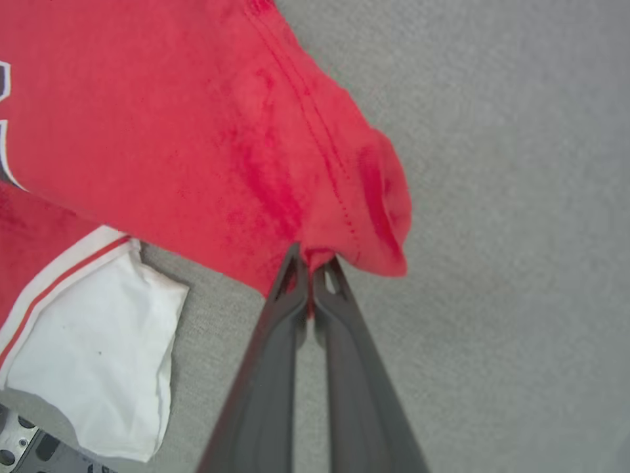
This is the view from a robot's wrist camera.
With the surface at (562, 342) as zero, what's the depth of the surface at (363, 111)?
-0.029m
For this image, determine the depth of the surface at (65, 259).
0.179m
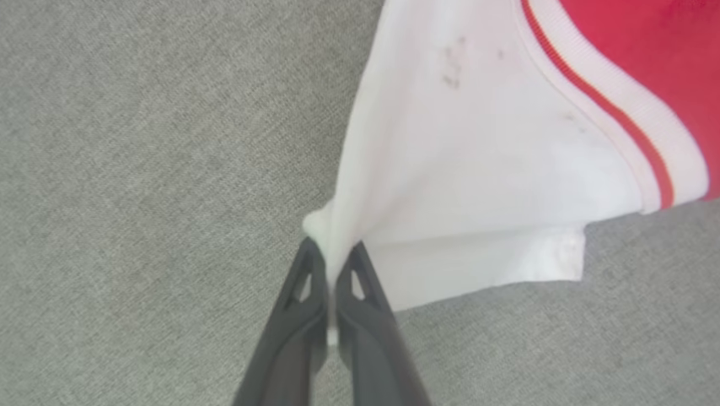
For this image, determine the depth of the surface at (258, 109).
0.164m
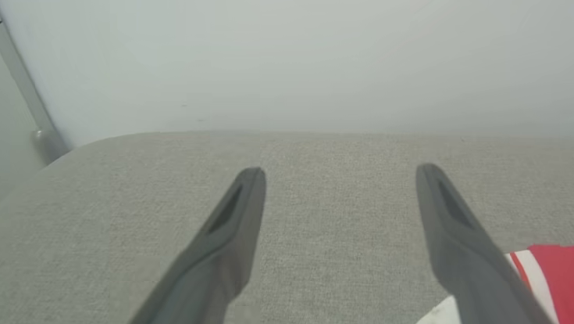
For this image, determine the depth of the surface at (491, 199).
0.301m
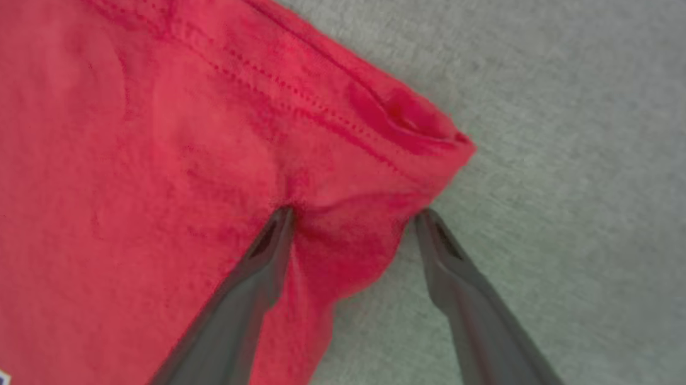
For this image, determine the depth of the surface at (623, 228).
0.089m
